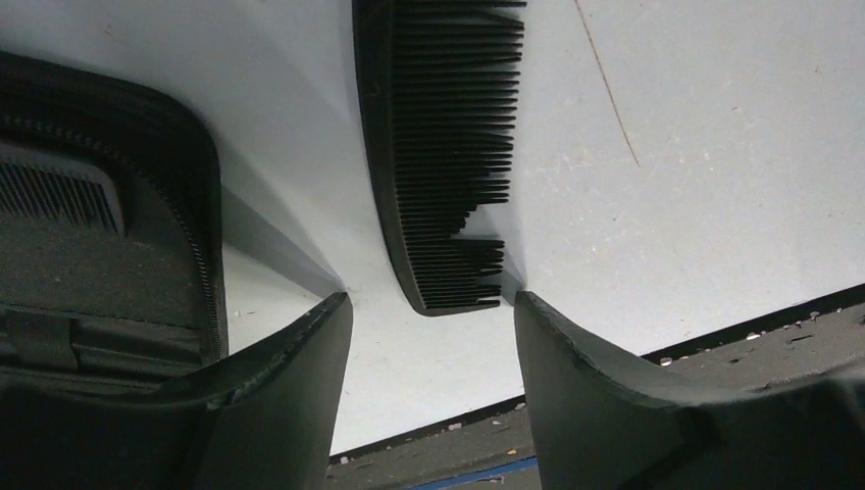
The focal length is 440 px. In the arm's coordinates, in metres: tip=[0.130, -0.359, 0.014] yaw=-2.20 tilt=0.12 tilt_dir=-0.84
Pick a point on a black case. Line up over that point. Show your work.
Black case: at (112, 291)
Going straight down, the gripper lands at: (430, 301)
Offset right in the image ≈ -0.100 m
Offset up in the image ≈ 0.013 m
Image right, in the arm's axes = (cos(yaw), sin(yaw)) = (cos(-2.20), sin(-2.20)) = (-0.589, -0.808)
Image up, in the arm's axes = (-sin(yaw), cos(yaw)) = (0.808, -0.589)
Move = offset right · image right + offset up · image up = -0.100 · (-0.589, -0.808) + 0.013 · (0.808, -0.589) = (0.069, 0.073) m
New position = tip + move = (0.130, -0.359) + (0.069, 0.073) = (0.199, -0.286) m
Length of the move = √(0.069² + 0.073²) = 0.100 m
Already lined up (within 0.02 m)? 0.100 ≥ 0.02, so no
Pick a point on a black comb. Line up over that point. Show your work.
Black comb: at (437, 46)
Going straight down, the gripper lands at: (430, 301)
Offset right in the image ≈ 0.003 m
Offset up in the image ≈ 0.083 m
Image right, in the arm's axes = (cos(yaw), sin(yaw)) = (cos(-2.20), sin(-2.20)) = (-0.589, -0.808)
Image up, in the arm's axes = (-sin(yaw), cos(yaw)) = (0.808, -0.589)
Move = offset right · image right + offset up · image up = 0.003 · (-0.589, -0.808) + 0.083 · (0.808, -0.589) = (0.065, -0.051) m
New position = tip + move = (0.130, -0.359) + (0.065, -0.051) = (0.195, -0.410) m
Length of the move = √(0.065² + (-0.051)²) = 0.083 m
Already lined up (within 0.02 m)? 0.083 ≥ 0.02, so no
